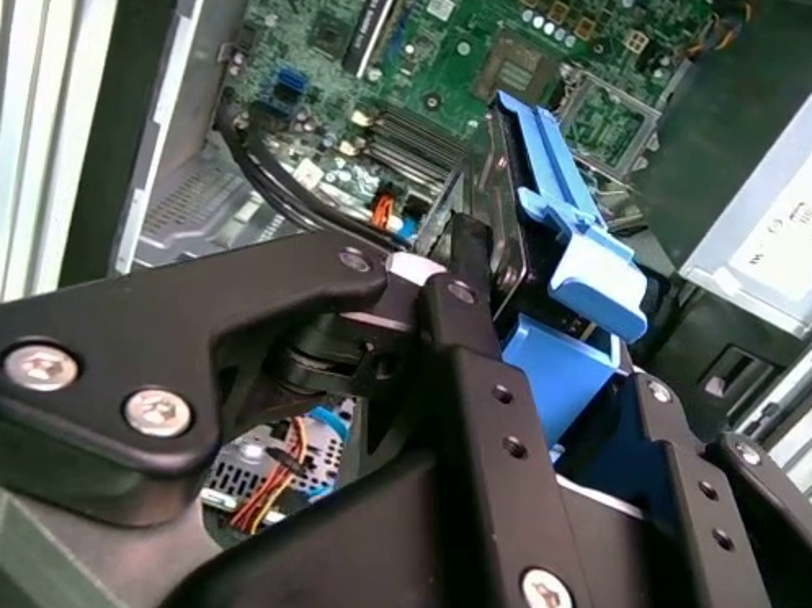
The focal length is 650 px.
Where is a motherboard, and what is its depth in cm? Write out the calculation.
Position in the image: (610, 35)
Edge pixels: (229, 76), (678, 76)
Span in pixels = 678 - 229 = 449 px
True span ≈ 27.5 cm
Distance = focal length * true span / span in pixels = 650 * 27.5 / 449 = 39.8 cm
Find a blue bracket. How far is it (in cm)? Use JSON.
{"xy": [598, 281], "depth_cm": 13.0}
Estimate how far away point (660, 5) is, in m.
0.373
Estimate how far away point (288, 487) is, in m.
0.394
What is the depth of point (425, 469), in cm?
8.1
